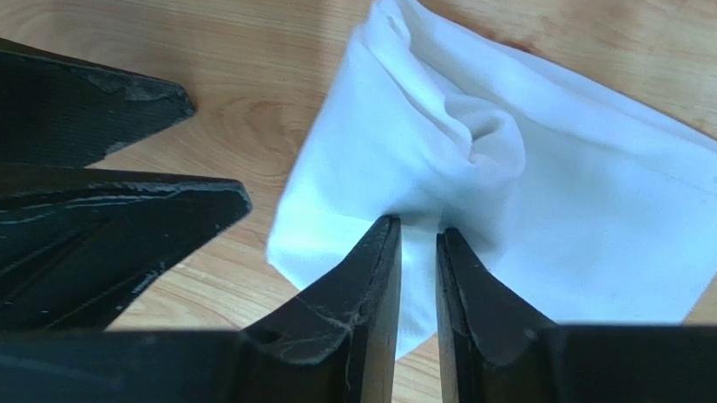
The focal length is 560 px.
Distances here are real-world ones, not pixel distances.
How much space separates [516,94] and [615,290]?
61mm

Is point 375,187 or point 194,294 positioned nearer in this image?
point 375,187

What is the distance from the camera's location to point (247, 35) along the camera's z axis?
167 millimetres

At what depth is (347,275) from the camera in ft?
0.356

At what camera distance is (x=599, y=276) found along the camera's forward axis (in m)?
0.148

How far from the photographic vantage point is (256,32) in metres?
0.166

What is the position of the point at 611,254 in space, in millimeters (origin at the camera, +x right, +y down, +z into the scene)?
(68, 14, 145)

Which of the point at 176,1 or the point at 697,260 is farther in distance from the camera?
the point at 176,1

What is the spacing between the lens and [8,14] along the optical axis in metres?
0.202

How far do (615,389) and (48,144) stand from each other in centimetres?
17.2

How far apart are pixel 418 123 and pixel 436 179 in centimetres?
1.4

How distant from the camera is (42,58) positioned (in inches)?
6.02

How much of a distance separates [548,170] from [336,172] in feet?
0.184

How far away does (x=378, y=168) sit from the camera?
0.143m

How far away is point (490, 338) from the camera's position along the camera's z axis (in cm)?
7.6

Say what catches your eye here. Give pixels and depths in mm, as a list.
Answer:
- cloth [601,193]: 140 mm

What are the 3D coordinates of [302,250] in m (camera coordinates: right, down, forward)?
(-0.016, 0.014, 0.167)
